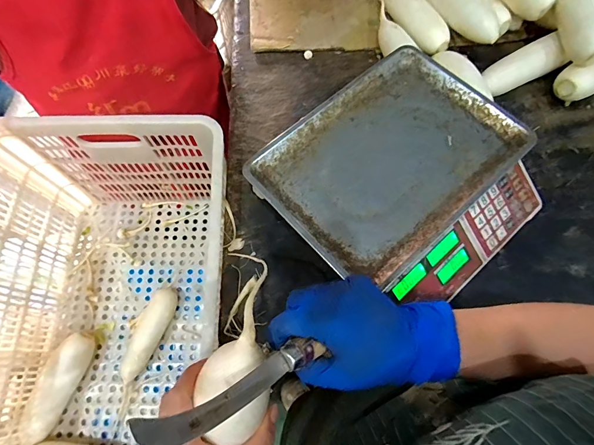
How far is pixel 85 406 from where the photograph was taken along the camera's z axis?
2.188ft

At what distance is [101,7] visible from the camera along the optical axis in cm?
44.4

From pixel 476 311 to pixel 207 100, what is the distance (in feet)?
2.023

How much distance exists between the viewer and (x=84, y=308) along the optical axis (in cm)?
73.0

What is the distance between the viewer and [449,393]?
321 millimetres

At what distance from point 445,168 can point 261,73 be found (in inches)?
15.05

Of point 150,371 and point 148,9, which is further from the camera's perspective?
point 150,371

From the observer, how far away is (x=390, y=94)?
20.87 inches

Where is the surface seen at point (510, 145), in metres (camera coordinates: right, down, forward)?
(0.295, -0.107, 0.490)

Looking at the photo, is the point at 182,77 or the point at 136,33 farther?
the point at 182,77

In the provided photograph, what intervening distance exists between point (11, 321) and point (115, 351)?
191 millimetres

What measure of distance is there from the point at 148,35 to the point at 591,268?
741 millimetres

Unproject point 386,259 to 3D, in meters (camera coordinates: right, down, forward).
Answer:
(0.110, 0.046, 0.431)

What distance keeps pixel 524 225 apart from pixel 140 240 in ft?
2.454

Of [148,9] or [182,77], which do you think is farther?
[182,77]

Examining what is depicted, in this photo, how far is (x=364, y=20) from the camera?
692 millimetres

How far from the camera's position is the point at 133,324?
72.1 centimetres

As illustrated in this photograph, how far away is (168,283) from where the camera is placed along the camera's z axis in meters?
0.758

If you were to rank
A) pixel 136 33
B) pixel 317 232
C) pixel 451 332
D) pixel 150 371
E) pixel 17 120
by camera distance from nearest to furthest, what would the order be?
pixel 451 332 < pixel 317 232 < pixel 136 33 < pixel 17 120 < pixel 150 371

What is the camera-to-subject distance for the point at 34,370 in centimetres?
66.7

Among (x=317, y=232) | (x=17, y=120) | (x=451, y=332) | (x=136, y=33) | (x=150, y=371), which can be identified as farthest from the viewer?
(x=150, y=371)

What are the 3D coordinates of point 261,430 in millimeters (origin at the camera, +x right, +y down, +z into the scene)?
(-30, 174, 291)

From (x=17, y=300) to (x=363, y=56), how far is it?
2.605ft
